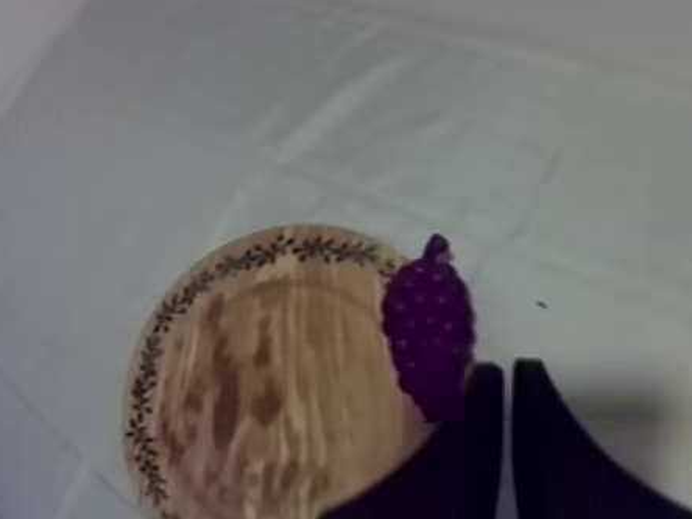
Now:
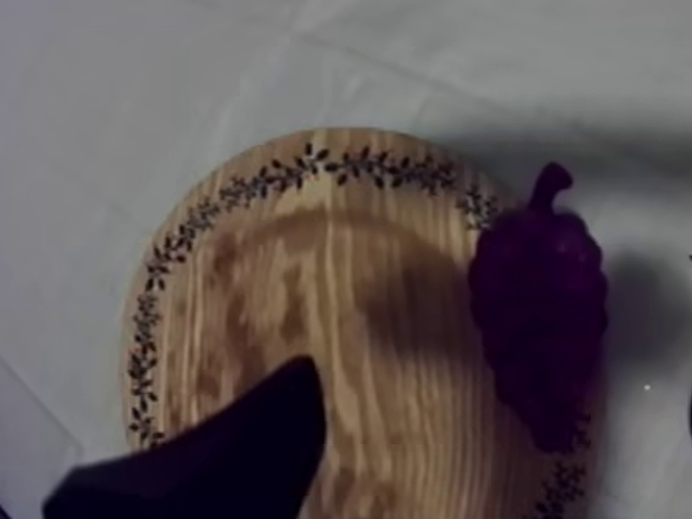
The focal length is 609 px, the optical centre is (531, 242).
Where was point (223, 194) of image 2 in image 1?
[218, 267]
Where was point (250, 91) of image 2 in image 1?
[241, 200]
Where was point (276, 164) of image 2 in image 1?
[258, 247]
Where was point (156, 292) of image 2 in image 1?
[161, 334]
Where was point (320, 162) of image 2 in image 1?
[288, 246]
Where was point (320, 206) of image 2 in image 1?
[286, 276]
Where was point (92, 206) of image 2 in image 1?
[115, 275]
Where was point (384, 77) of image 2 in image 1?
[334, 193]
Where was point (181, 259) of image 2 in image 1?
[183, 311]
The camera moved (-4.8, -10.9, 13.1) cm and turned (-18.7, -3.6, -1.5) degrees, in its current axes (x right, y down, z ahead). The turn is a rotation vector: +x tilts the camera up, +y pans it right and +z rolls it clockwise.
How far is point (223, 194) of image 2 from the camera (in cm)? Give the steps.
In image 1: (218, 267)
Lens distortion: too large to triangulate
Estimated depth ≈ 33.1 cm
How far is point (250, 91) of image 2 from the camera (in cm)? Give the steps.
In image 1: (241, 200)
Lens distortion: too large to triangulate
Estimated depth ≈ 34.5 cm
